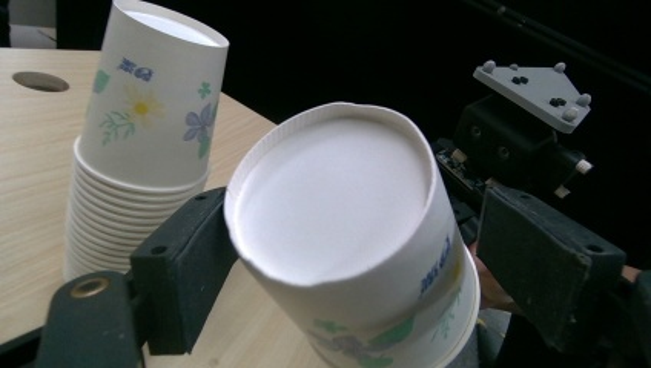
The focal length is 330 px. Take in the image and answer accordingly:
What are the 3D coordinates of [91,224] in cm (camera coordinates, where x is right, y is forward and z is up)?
(-12.8, 18.1, -2.3)

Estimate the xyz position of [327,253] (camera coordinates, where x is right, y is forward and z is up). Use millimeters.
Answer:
(1, 69, -15)

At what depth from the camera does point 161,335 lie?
66 mm

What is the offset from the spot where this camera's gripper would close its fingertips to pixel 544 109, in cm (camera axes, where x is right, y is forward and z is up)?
(8.6, 3.2, 3.9)

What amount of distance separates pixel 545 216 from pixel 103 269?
22.2 centimetres

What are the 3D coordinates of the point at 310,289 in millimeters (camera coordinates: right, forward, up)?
(-3, 65, -21)

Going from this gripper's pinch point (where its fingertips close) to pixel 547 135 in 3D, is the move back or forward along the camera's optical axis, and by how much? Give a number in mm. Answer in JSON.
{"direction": "forward", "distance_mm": 43}

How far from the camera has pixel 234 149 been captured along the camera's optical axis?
460mm

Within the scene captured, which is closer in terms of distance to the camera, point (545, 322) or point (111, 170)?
point (545, 322)

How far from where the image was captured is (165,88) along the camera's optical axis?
0.508 ft

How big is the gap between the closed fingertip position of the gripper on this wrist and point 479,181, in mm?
103

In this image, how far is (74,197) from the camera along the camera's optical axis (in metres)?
0.182

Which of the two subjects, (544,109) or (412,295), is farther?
(544,109)

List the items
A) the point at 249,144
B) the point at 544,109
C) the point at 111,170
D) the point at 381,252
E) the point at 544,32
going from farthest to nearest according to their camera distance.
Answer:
the point at 544,32
the point at 249,144
the point at 111,170
the point at 544,109
the point at 381,252

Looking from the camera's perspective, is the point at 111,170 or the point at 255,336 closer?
the point at 111,170

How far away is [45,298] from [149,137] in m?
0.135

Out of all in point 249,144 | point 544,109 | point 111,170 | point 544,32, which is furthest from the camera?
point 544,32

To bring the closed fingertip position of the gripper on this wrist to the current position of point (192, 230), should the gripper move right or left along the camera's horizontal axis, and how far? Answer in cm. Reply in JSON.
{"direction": "left", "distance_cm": 3.9}

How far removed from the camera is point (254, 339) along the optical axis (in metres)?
0.246

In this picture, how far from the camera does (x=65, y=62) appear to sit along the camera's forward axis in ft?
1.478

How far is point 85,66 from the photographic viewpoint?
18.26 inches

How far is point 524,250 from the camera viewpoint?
0.074m

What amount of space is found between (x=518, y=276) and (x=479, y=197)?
0.355ft

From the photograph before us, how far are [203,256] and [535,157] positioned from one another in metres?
0.156

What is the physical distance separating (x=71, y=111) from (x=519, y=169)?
1.435ft

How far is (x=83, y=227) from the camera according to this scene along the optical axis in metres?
0.184
